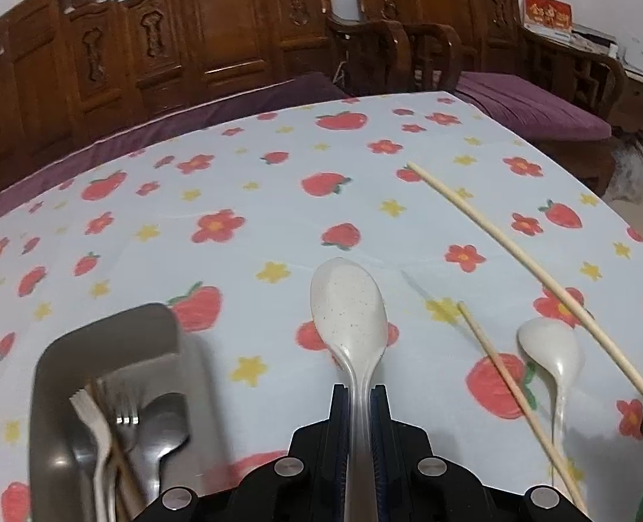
- Estimate the distance between the camera and the tray at (51, 377). In m, please.
- Along the camera's viewing axis, the tray at (51, 377) is 0.198 m out.
- Is it the case that the spot at (501, 458) lies farther from the camera than the spoon at (347, 307)? True or false?
- true
- distance camera the spot at (436, 64)
In m, please.
- The depth of the spot at (436, 64) is 0.787 m.
- Find the depth of the spot at (403, 332). In m, please.
- The z-distance from the camera to the spot at (403, 332) is 0.250 m.
- Compute the depth of the spot at (197, 102) in camera coordinates. In m, please.
- Looking through the camera, the spot at (197, 102) is about 1.090 m away.
